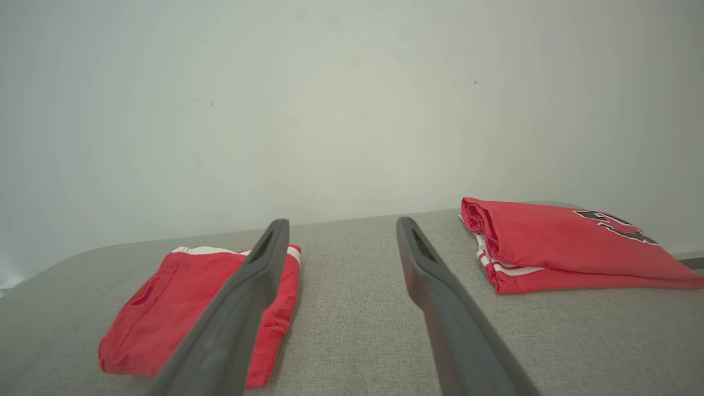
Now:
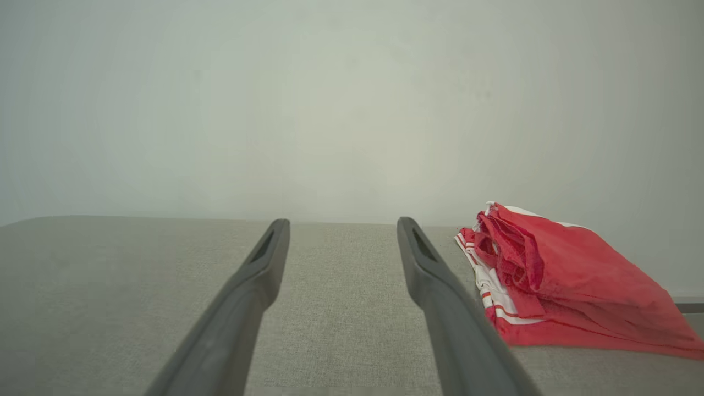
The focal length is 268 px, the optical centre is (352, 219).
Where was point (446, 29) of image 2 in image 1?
[425, 31]
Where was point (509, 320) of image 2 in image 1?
[507, 272]
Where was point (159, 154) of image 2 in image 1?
[186, 181]
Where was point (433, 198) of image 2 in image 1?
[438, 186]
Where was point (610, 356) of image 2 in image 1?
[604, 293]
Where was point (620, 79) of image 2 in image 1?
[598, 48]
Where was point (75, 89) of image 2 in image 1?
[106, 134]
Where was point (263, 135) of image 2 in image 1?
[274, 151]
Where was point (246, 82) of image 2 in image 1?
[254, 106]
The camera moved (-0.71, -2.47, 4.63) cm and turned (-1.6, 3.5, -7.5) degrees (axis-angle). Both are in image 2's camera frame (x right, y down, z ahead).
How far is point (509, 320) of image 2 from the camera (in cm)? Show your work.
Match in image 1: (507, 272)
Lens distortion: small
Without the rotation = (507, 272) rotated by (1.6, -3.5, 7.5) degrees = (478, 281)
Shift in y = 281 - 320 = -39 px
Pixels from centre = 281 - 219 = 62 px
Depth = (focal length × move down - pixels from centre × move ahead) / shift = (268 × (-2.47) - 62 × 4.63) / (-39) = (-661.96 - 287.06) / (-39) = -949.02 / (-39) = 24.3 cm
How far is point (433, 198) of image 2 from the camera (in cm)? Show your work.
Match in image 1: (438, 186)
Lens distortion: small
Without the rotation = (438, 186) rotated by (1.6, -3.5, 7.5) degrees = (425, 189)
Shift in y = 189 - 198 = -9 px, too small to triangulate
Depth ≈ 60.1 cm
